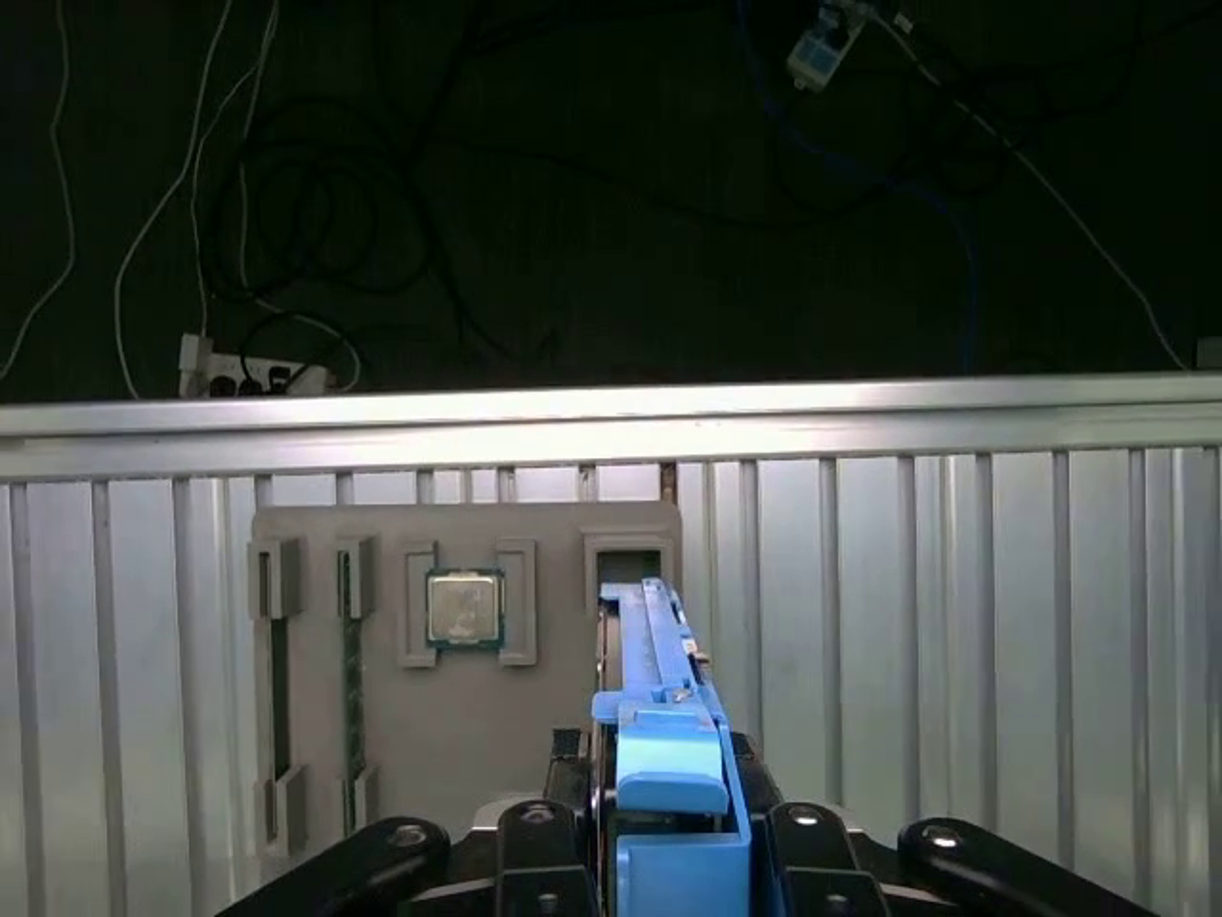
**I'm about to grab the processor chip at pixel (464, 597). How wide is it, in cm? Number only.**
3.4

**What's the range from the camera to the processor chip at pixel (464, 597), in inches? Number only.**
13.7

